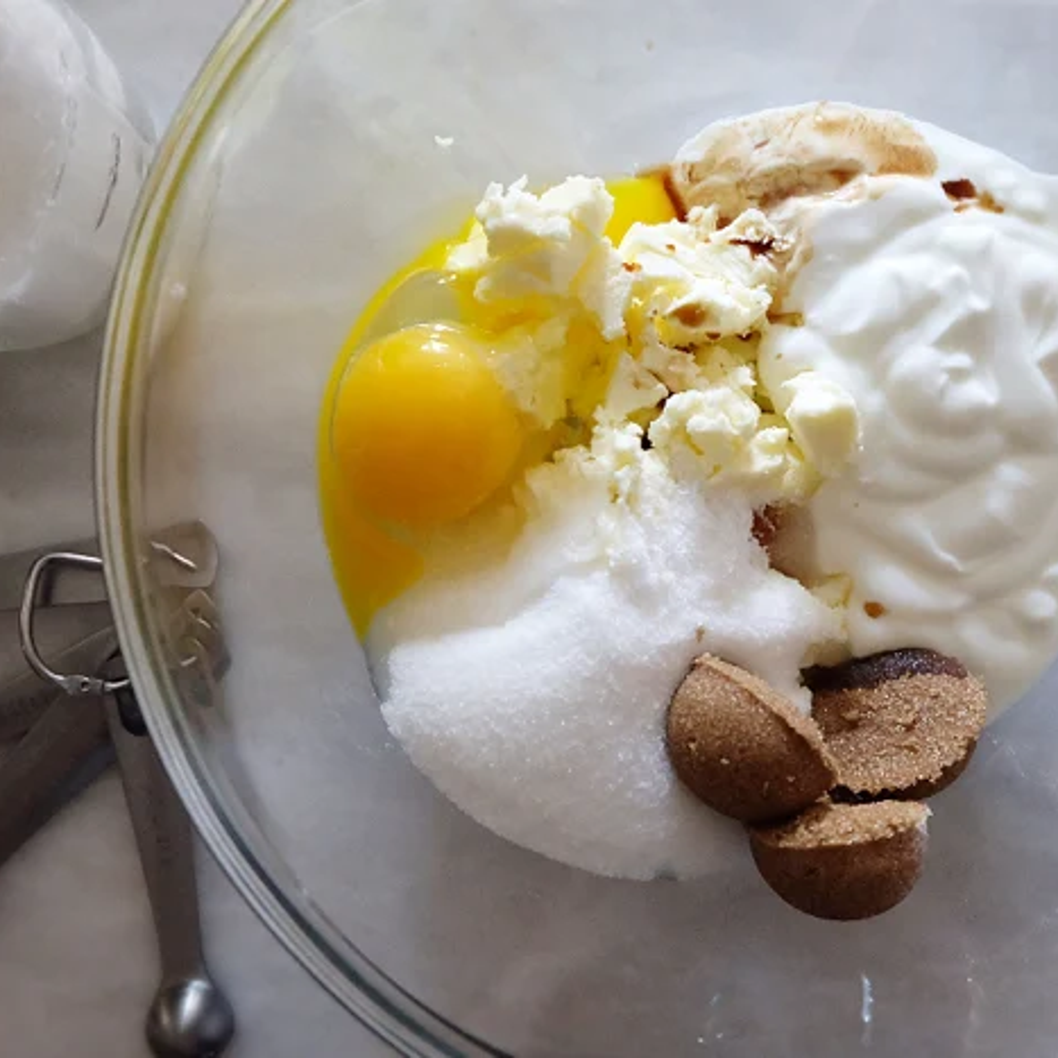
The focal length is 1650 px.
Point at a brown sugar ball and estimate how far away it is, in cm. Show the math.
Location: (898, 721)
Endpoints: (818, 726), (986, 717)
Apparent size = √((986 − 818)² + (726 − 717)²) = 168 px
True size ≈ 3.1 cm
Distance from the camera = focal length × true size / apparent size = 1650 × 3.1 / 168 = 30.4 cm
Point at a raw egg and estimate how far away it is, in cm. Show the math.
Location: (424, 417)
Endpoints: (334, 576), (610, 182)
Apparent size = √((610 − 334)² + (576 − 182)²) = 481 px
True size ≈ 9.2 cm
Distance from the camera = focal length × true size / apparent size = 1650 × 9.2 / 481 = 31.6 cm
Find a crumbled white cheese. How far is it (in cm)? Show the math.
Location: (655, 350)
Endpoints: (479, 223), (837, 472)
Apparent size = √((837 − 479)² + (472 − 223)²) = 436 px
True size ≈ 8.2 cm
Distance from the camera = focal length × true size / apparent size = 1650 × 8.2 / 436 = 31.0 cm
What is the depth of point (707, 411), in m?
0.302
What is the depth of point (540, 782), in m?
0.302
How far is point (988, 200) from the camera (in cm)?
32.4
